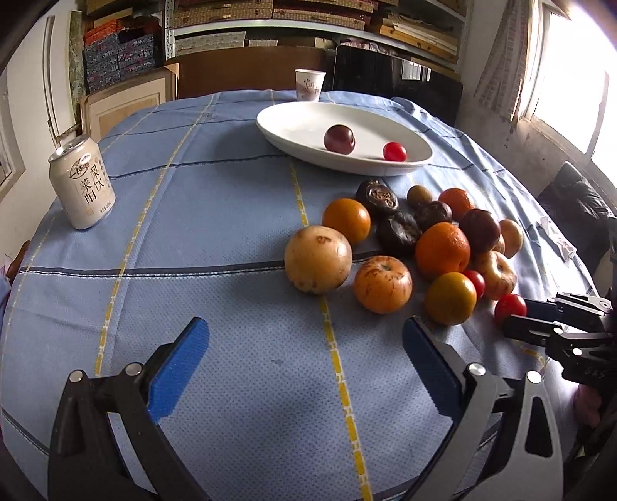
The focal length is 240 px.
Input: How much is the width of the tan round fruit at pixel [318, 254]?
(A) 7 centimetres
(B) 3 centimetres
(C) 4 centimetres
Output: C
Input: which is nearer, the white oval plate or the tan round fruit at pixel [318, 254]
(A) the tan round fruit
(B) the white oval plate
Output: A
Input: Measure the paper cup at pixel [309, 80] to the white oval plate at pixel [296, 127], straight line.
(A) 71 centimetres
(B) 22 centimetres
(C) 48 centimetres
(D) 33 centimetres
Output: B
